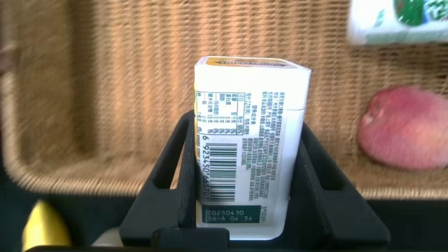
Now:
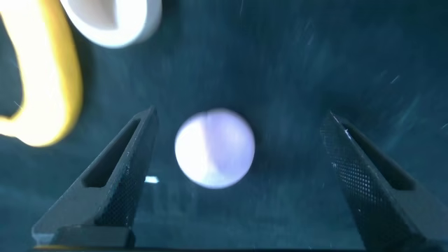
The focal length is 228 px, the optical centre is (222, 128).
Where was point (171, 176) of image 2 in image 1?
out of view
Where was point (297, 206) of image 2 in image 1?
out of view
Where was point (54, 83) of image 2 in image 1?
out of view
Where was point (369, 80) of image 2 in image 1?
out of view
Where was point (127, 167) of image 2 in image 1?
on the gripper
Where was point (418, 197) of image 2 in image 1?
on the gripper
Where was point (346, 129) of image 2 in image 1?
on the gripper
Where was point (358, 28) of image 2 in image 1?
out of view
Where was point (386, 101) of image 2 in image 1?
out of view
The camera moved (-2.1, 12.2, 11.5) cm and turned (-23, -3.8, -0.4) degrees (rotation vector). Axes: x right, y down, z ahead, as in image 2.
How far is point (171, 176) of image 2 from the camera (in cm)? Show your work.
Match in image 1: out of view, so can't triangulate
Depth ~ 24.3 cm
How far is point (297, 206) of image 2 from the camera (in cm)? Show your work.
Match in image 1: out of view, so can't triangulate
Depth ~ 25.5 cm
